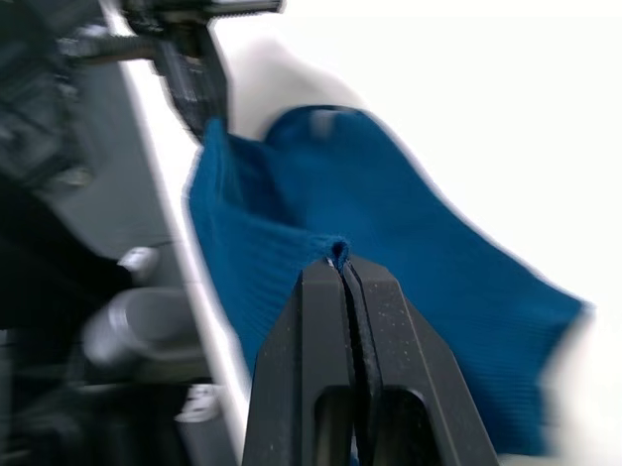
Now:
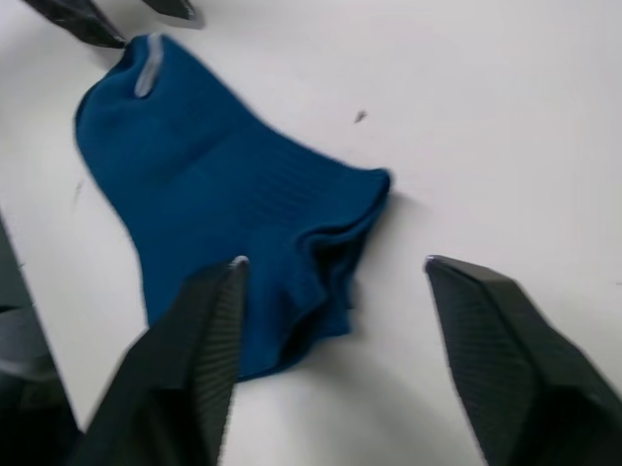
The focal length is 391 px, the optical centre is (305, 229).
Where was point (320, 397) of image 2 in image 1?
out of view
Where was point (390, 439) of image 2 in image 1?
out of view
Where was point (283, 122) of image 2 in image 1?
[470, 205]
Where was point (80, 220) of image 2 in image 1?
hidden
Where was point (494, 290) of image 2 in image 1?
on the gripper
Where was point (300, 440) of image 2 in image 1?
out of view
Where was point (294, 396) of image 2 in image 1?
out of view
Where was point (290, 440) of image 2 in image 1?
out of view
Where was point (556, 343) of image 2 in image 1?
on the gripper
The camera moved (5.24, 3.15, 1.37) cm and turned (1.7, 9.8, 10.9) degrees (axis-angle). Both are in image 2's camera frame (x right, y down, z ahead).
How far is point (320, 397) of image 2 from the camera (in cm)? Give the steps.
Match in image 1: out of view, so can't triangulate
Depth by eye ≈ 11.6 cm
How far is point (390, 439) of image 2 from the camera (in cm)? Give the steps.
Match in image 1: out of view, so can't triangulate
Depth by eye ≈ 10.5 cm
